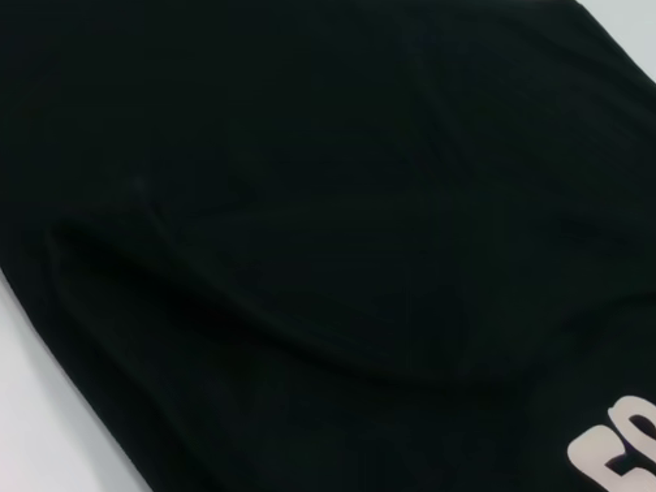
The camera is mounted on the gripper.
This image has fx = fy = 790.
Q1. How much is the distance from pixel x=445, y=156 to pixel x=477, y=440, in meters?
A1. I'd say 0.176 meters.

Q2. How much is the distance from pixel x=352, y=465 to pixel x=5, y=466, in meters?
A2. I'd say 0.098 meters.

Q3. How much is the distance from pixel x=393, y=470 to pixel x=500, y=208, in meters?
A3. I'd say 0.177 meters.

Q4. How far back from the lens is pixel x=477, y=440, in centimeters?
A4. It's roughly 27.3 centimeters from the lens.

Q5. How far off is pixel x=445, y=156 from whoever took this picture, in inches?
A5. Estimated at 16.1 inches.

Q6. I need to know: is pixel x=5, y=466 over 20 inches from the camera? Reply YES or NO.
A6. NO.

